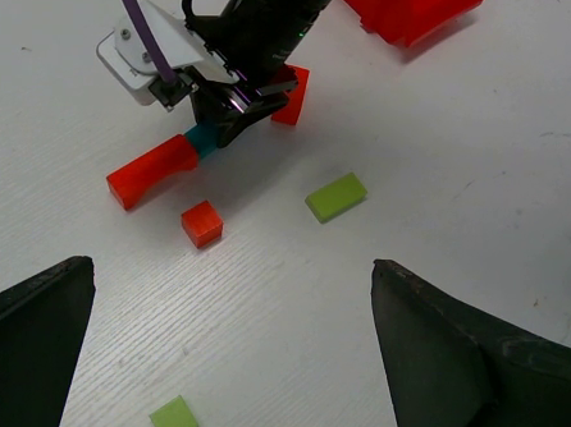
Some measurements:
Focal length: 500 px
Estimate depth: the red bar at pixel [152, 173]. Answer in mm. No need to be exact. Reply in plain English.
Depth: 411 mm.
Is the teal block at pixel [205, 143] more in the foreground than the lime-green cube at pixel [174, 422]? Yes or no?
no
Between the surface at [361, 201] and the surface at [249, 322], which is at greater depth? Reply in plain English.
Farther: the surface at [361, 201]
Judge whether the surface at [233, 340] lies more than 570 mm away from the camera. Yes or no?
no
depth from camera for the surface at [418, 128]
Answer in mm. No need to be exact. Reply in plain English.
Roughly 506 mm.
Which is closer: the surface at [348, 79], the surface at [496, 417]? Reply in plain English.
the surface at [496, 417]
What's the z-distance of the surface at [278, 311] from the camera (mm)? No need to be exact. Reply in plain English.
406 mm or so.
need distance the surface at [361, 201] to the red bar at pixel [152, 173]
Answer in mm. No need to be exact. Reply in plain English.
They're about 187 mm apart.
